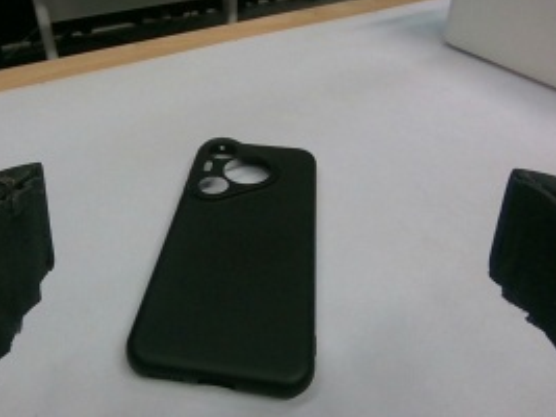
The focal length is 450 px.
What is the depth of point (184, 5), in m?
2.239
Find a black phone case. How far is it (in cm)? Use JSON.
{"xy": [223, 324], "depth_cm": 19.2}
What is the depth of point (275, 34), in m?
0.498
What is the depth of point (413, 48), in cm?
46.4
